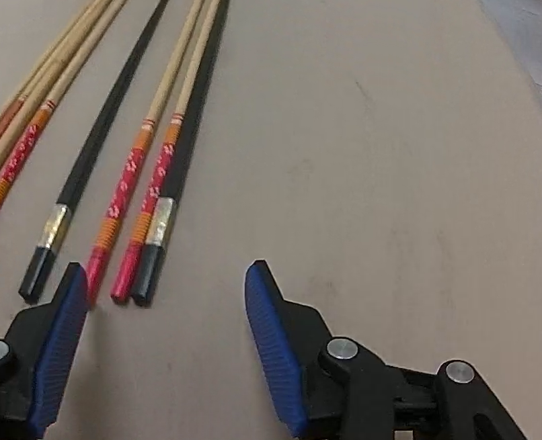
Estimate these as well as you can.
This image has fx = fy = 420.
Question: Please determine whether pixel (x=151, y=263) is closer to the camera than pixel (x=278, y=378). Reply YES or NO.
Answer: NO.

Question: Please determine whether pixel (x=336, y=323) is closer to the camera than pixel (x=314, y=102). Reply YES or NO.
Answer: YES.

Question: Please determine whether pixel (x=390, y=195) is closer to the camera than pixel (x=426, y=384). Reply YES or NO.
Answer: NO.

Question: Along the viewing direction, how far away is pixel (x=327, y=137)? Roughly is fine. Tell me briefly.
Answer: Close to 0.17m.

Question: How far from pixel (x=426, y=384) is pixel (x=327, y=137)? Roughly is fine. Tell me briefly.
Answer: About 0.11m, straight-line.

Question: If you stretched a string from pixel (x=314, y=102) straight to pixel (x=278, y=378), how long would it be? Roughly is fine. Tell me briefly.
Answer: Roughly 0.13m.

